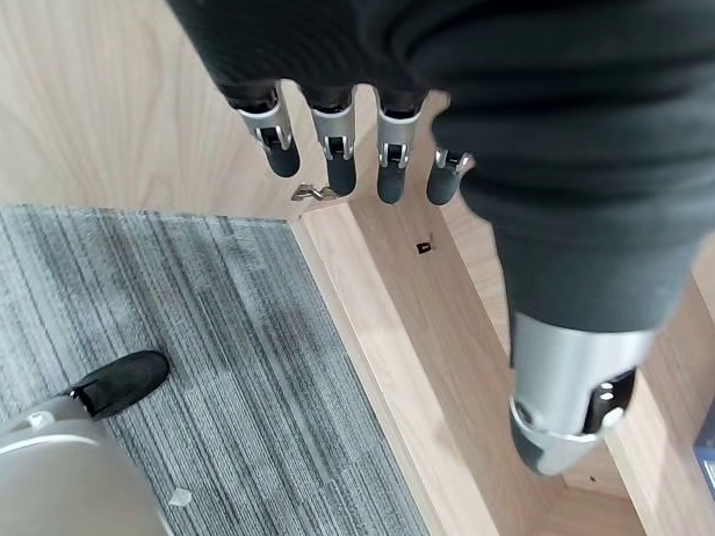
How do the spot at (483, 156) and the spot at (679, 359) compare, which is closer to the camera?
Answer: the spot at (483, 156)
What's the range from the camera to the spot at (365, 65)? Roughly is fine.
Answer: about 0.07 m
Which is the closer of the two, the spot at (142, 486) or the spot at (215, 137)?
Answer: the spot at (142, 486)
